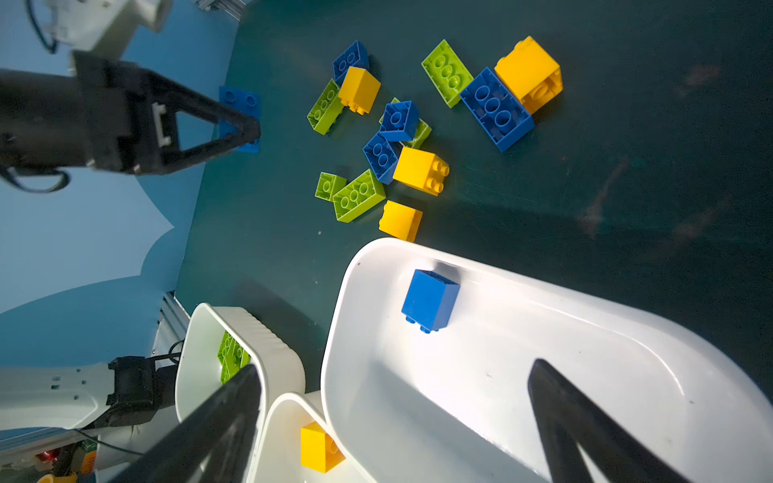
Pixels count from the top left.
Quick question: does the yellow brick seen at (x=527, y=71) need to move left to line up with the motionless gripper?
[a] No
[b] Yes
[b]
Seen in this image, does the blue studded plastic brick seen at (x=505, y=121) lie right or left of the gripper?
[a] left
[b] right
[b]
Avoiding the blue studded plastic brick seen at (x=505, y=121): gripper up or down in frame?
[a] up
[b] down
[b]
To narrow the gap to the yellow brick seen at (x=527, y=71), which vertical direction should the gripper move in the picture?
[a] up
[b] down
[a]
